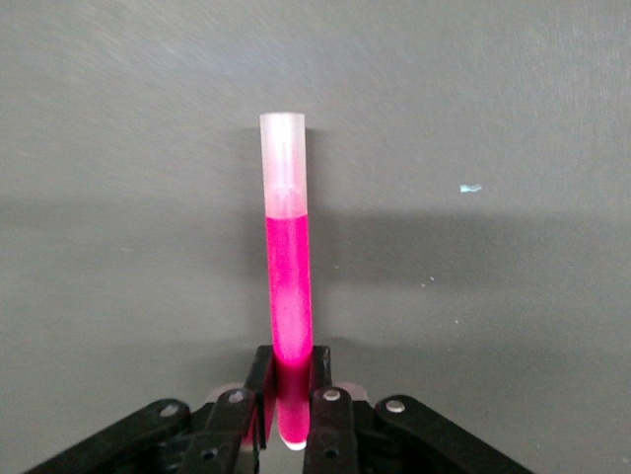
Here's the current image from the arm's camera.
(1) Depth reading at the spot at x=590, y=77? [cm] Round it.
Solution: 15cm
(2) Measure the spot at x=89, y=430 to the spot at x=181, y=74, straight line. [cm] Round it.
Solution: 17cm
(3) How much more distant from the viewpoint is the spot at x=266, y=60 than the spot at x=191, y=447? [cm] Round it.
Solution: 6cm
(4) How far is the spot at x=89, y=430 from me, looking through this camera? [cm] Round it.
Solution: 19cm
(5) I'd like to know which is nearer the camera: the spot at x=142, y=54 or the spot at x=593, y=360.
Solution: the spot at x=142, y=54
